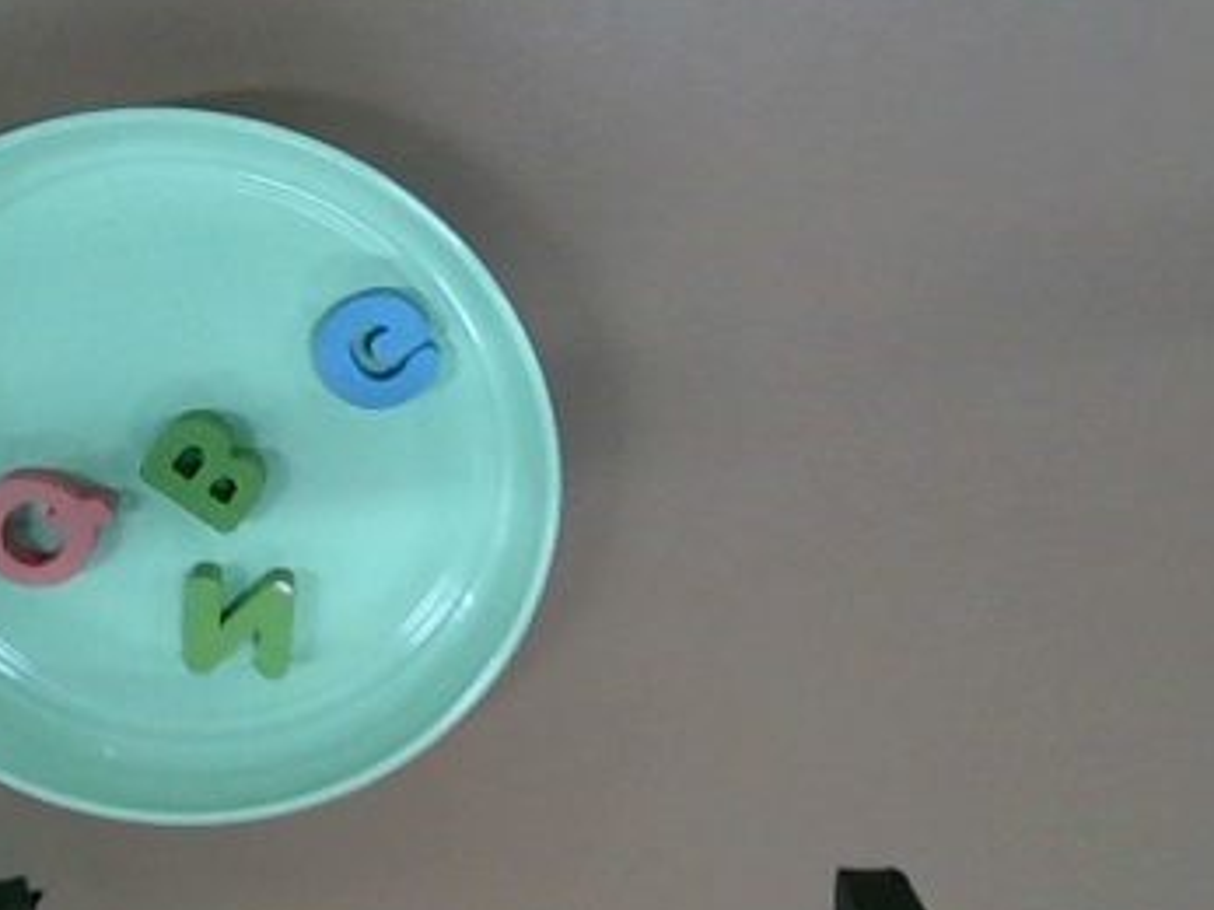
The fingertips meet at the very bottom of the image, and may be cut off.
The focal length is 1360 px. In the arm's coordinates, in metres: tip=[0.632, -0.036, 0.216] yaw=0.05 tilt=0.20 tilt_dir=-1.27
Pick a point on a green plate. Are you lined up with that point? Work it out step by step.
Green plate: at (92, 278)
Where the gripper would land: (435, 388)
Offset right in the picture ≈ -0.088 m
Offset up in the picture ≈ 0.031 m
Picture right, in the arm's axes = (cos(yaw), sin(yaw)) = (cos(0.05), sin(0.05)) = (0.999, 0.050)
Picture up, in the arm's axes = (-sin(yaw), cos(yaw)) = (-0.050, 0.999)
Move = offset right × picture right + offset up × picture up = -0.088 × (0.999, 0.050) + 0.031 × (-0.050, 0.999) = (-0.089, 0.027) m
New position = tip + move = (0.632, -0.036) + (-0.089, 0.027) = (0.543, -0.009) m
Length of the move = √((-0.089)² + 0.027²) = 0.093 m
Lined up (within 0.02 m)? 0.093 ≥ 0.02, so no
